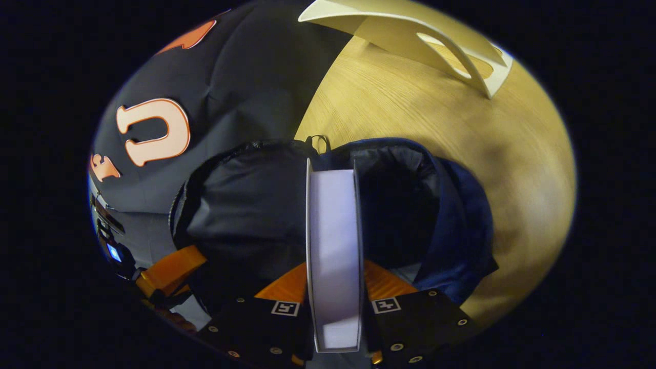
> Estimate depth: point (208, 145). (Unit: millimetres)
389 mm.
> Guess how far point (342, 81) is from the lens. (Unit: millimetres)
322 mm.
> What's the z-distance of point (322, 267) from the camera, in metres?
0.101 m.
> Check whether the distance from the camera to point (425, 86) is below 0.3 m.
Yes.
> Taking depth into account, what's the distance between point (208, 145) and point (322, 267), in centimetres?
51.0 cm.
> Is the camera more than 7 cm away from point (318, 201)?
Yes.
